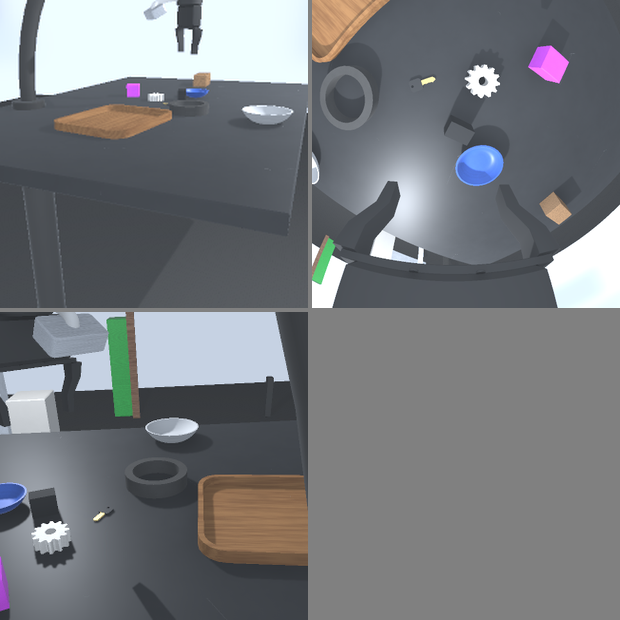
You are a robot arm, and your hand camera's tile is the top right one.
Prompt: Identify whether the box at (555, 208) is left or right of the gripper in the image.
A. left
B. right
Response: B. right

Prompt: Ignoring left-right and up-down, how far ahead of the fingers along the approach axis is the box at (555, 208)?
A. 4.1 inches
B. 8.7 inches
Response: A. 4.1 inches

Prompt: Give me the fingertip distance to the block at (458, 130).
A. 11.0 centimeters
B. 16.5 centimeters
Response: A. 11.0 centimeters

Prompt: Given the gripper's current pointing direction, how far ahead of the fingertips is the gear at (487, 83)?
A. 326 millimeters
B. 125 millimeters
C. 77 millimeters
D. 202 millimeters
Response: B. 125 millimeters

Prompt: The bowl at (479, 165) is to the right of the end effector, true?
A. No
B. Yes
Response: B. Yes

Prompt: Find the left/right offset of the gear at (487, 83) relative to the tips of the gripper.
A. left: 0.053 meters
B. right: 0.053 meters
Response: B. right: 0.053 meters

